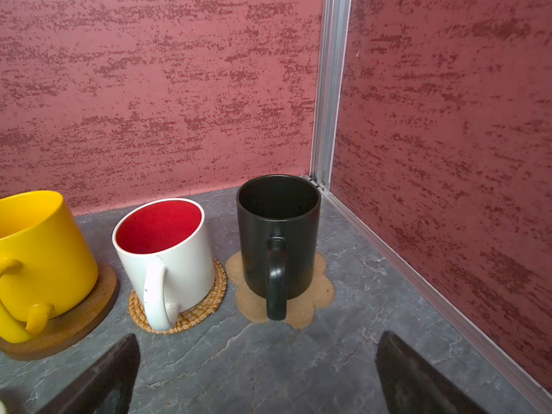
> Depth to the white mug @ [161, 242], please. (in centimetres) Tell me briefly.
That's 27.2 cm.
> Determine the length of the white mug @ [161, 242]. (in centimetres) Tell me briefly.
10.9 cm or so.
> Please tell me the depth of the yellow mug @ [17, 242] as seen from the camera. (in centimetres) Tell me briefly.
It's 19.1 cm away.
